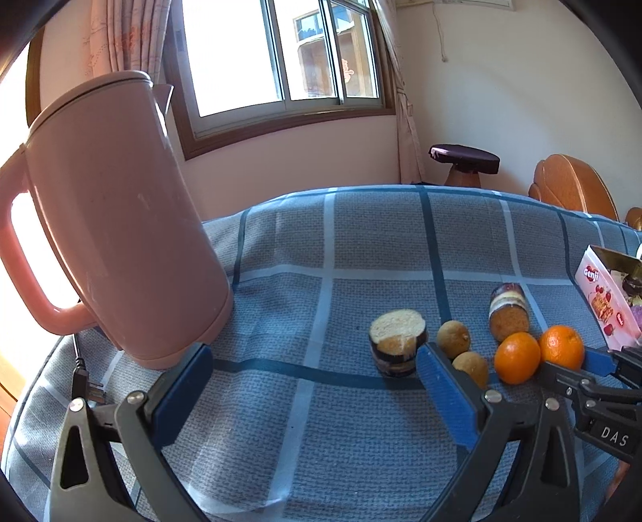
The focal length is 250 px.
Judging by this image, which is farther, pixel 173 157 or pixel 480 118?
pixel 480 118

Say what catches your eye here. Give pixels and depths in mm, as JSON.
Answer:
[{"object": "stool", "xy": [466, 161], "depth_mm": 1418}, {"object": "tall pink kettle", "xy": [116, 225], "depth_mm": 121}]

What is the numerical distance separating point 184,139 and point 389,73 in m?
1.849

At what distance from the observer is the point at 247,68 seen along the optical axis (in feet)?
2.782

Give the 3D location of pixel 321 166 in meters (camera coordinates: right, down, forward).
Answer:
(0.043, -0.631, 1.333)

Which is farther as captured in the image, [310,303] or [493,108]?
[493,108]

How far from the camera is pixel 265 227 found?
26.6 cm

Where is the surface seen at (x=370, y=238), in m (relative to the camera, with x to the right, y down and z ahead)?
(0.055, -0.035, 0.234)

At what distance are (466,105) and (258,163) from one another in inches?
79.20

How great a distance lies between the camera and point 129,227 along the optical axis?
12.9 cm

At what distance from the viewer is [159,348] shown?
0.167 meters

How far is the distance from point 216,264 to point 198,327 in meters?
0.064

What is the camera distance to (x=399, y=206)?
0.240 metres

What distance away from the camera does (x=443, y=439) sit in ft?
0.354

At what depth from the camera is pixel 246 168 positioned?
3.228 ft

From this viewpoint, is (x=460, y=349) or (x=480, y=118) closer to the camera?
(x=460, y=349)

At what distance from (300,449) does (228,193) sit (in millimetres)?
1025

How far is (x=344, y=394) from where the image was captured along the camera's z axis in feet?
0.474
